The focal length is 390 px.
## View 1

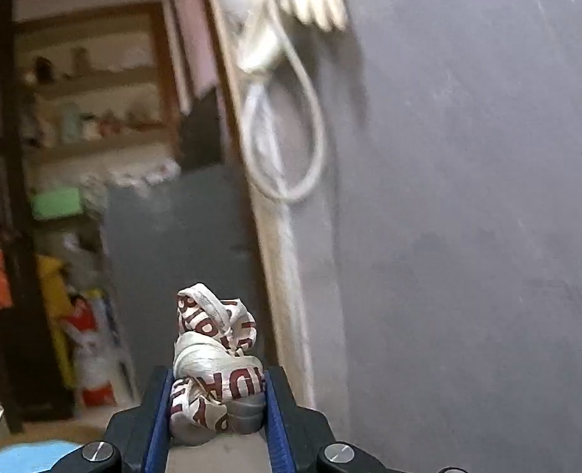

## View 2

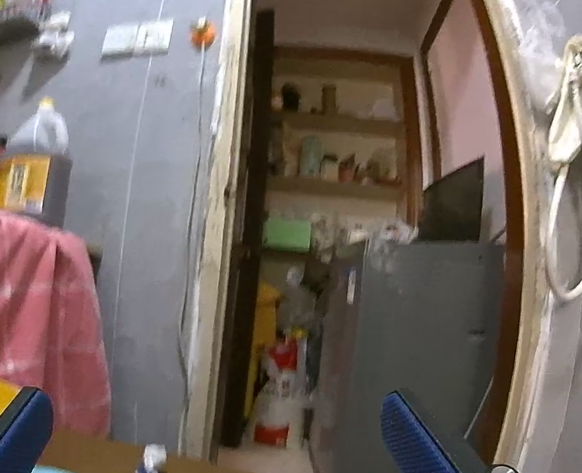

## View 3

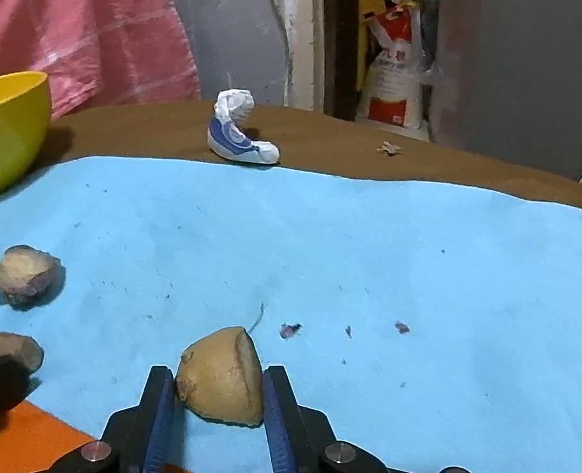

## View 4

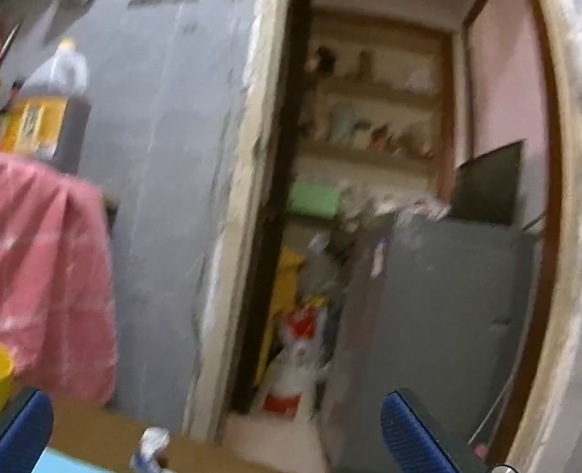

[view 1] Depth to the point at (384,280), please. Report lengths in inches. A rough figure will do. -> 28
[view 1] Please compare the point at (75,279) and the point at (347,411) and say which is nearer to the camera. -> point at (347,411)
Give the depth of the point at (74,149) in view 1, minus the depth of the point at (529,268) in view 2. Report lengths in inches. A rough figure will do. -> 40
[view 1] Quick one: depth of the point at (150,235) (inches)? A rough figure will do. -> 42
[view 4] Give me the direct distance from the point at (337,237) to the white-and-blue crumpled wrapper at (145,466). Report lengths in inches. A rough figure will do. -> 58
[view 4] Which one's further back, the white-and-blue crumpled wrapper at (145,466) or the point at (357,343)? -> point at (357,343)
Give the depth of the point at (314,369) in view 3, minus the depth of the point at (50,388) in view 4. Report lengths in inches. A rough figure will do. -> -14
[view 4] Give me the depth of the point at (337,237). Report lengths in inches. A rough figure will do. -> 65
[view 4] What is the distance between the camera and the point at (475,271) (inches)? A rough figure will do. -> 40
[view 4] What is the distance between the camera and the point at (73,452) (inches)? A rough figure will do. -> 9
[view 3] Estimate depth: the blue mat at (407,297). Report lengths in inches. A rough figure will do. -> 6
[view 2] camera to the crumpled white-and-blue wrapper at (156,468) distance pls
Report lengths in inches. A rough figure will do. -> 10
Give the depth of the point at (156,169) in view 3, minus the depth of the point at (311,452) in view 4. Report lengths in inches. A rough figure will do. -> -41
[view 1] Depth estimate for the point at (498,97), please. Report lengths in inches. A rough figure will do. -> 17
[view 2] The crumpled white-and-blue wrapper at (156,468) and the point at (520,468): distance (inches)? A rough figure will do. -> 33
